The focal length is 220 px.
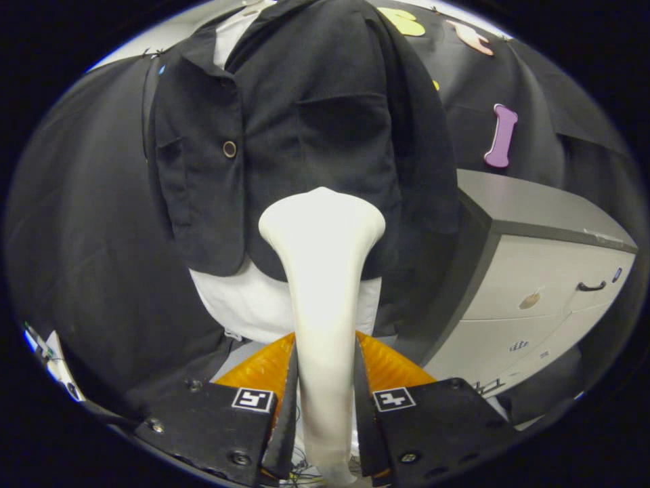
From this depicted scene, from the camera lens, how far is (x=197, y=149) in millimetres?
243

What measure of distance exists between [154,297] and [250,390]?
106.1 centimetres

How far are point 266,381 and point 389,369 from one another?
0.059 m

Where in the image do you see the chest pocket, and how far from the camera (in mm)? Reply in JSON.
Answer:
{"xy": [343, 118], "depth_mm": 202}

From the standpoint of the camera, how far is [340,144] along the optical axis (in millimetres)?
219

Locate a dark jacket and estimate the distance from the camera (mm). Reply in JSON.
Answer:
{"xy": [303, 135], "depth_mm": 217}

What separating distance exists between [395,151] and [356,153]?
52mm

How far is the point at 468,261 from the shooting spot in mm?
225

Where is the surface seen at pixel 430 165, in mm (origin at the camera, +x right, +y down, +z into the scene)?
(123, -106, 219)

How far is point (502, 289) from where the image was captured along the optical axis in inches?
8.26

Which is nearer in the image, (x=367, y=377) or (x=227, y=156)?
(x=367, y=377)

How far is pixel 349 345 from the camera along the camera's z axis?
0.360 feet

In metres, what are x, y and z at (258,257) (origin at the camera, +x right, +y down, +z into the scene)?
(-0.093, 0.021, 0.298)

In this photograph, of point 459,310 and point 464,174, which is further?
point 464,174

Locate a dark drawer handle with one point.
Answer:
(592, 286)

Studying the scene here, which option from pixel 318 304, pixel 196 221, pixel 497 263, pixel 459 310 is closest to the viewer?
pixel 318 304

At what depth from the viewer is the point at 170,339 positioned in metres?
0.848

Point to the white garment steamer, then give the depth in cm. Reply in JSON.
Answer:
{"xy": [323, 285], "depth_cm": 12.7}

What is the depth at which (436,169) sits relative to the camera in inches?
8.57

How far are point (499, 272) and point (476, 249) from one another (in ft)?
0.167

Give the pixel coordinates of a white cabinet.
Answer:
[539, 285]

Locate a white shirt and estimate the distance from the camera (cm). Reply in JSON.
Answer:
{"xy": [256, 305], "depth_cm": 34.6}

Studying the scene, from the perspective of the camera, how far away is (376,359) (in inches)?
3.83
